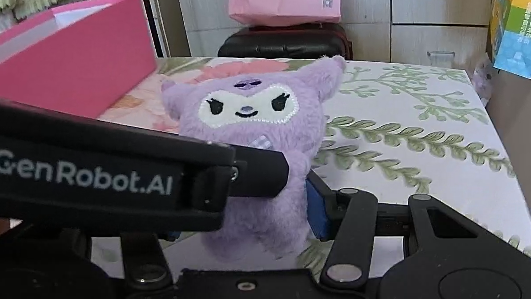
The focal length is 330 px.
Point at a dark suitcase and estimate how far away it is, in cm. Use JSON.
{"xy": [303, 41], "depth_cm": 84.8}
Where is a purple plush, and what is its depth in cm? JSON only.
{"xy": [273, 111], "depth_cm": 15.1}
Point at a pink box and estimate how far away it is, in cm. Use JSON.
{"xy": [73, 59], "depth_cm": 30.8}
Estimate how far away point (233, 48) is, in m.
0.912
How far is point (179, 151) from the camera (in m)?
0.064
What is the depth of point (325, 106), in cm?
30.4
